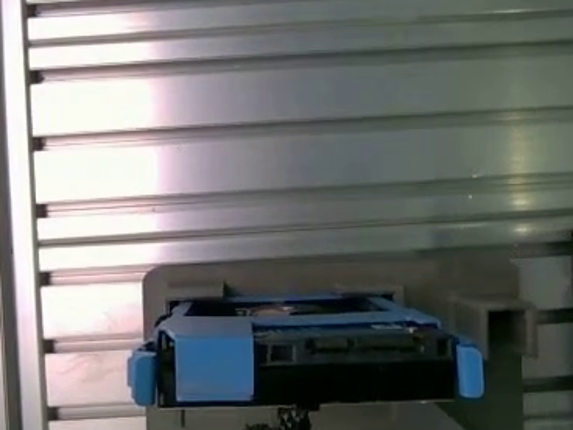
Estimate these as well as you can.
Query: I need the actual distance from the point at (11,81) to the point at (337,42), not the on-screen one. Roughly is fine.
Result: 19 centimeters
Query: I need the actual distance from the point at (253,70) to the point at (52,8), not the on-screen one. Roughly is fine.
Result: 13 centimeters
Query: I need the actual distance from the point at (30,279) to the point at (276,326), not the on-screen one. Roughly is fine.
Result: 19 centimeters
